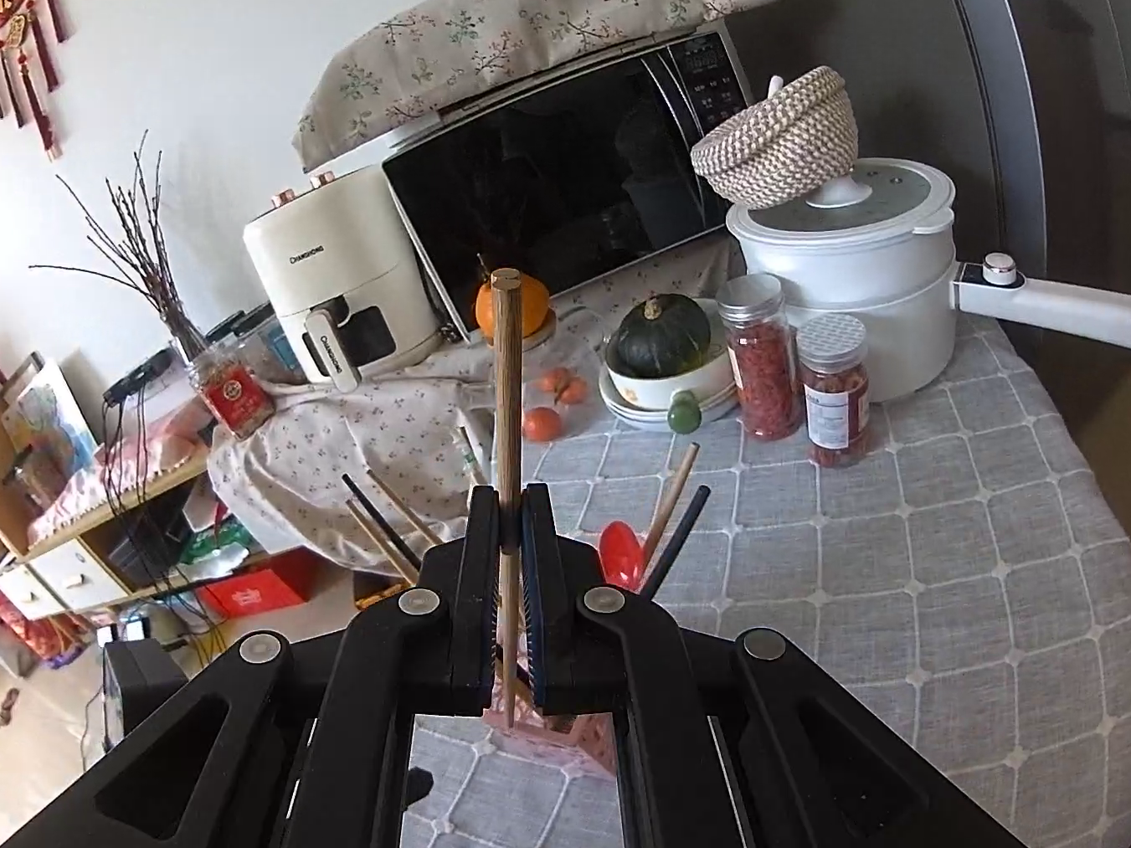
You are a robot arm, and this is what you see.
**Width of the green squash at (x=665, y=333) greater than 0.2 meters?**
No.

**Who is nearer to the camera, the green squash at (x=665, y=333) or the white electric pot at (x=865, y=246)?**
white electric pot

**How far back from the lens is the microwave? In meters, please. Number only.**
0.575

